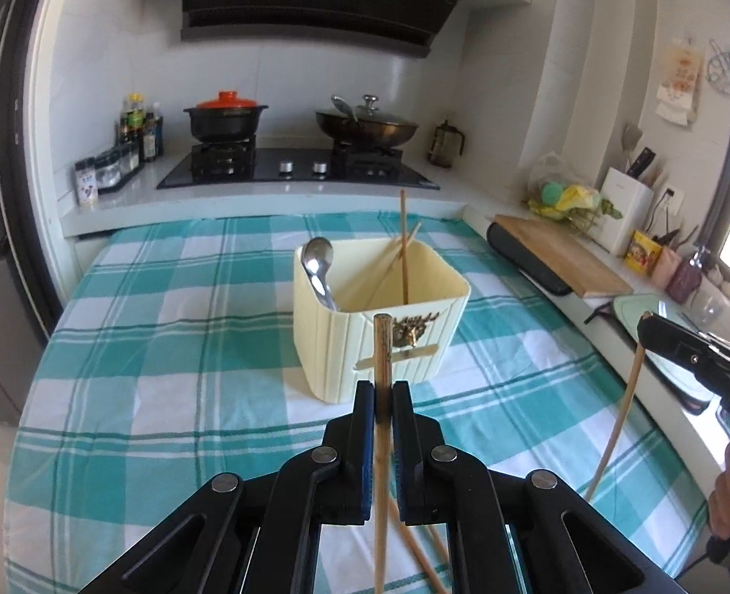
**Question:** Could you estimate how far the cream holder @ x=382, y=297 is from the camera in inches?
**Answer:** I'd say 15.8 inches.

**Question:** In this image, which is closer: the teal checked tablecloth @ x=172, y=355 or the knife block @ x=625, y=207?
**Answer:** Pretty sure it's the teal checked tablecloth.

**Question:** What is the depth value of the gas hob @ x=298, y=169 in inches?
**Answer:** It's about 32.3 inches away.

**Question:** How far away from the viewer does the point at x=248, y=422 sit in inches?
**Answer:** It's about 11.5 inches away.

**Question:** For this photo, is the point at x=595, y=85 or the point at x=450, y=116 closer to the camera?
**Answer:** It's the point at x=595, y=85.

